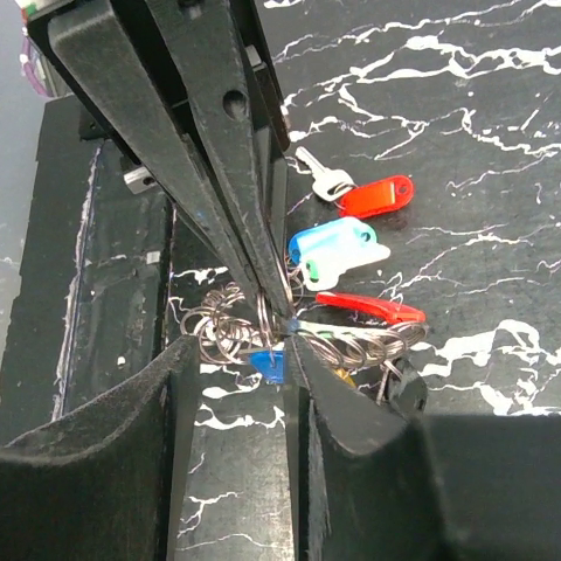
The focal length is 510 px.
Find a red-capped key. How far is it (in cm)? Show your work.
Location: (375, 199)
Opposite edges: (342, 206), (414, 188)
Apparent span = √((414 − 342)² + (206 − 188)²) = 74 px
True span ≈ 4.5 cm
Distance from the camera = focal length × true span ÷ apparent span = 510 × 4.5 ÷ 74 = 31.0 cm
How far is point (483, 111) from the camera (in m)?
0.319
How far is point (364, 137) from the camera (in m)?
0.338
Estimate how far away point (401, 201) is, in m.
0.300
